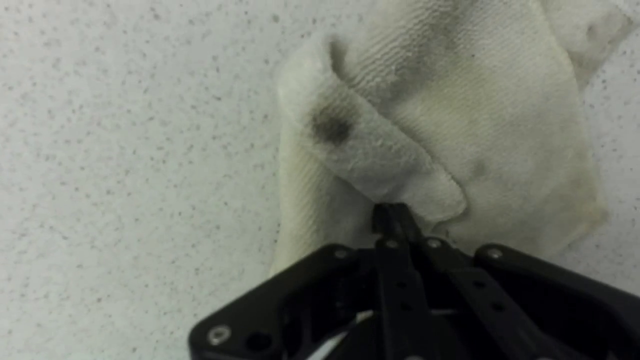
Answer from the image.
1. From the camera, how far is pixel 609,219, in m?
about 0.190 m
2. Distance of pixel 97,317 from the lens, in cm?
about 19.4 cm
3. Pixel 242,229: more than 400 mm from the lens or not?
no
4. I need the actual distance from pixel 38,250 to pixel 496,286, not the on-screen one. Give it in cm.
about 20.3 cm
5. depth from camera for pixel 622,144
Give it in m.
about 0.177 m
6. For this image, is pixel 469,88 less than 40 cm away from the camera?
yes
